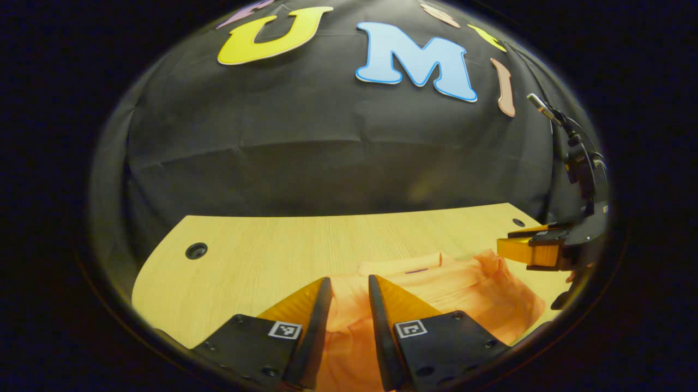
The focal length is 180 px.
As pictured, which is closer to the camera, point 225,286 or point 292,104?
point 225,286

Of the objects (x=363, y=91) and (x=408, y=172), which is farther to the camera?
(x=408, y=172)

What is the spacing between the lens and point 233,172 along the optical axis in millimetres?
366

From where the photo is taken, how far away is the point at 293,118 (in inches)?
13.34

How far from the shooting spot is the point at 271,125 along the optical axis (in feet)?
1.107

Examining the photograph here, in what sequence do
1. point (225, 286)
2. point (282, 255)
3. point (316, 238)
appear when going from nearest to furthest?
1. point (225, 286)
2. point (282, 255)
3. point (316, 238)

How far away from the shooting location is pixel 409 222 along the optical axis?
36.8cm

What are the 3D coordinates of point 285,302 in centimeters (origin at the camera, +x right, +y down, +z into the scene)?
(-4.3, 7.8, 9.2)

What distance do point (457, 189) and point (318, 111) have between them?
44.9 centimetres

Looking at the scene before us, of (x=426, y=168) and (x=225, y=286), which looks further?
(x=426, y=168)

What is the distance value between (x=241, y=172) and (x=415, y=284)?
0.449m

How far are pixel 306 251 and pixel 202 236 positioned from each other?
24.6cm

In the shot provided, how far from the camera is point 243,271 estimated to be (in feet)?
0.708

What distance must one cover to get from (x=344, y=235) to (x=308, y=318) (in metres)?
0.248

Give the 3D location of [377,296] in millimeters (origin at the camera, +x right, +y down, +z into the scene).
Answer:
(20, 79, 106)

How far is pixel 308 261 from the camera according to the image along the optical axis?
257 mm

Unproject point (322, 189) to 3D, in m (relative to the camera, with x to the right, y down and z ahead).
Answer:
(-0.066, -0.029, 0.413)

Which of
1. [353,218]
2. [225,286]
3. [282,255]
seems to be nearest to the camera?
[225,286]

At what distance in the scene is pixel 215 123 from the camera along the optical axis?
0.988ft

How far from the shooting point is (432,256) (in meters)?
0.248

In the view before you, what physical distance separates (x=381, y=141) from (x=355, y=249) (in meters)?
0.272

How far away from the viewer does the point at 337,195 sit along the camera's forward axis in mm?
424

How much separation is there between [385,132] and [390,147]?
4.3 cm
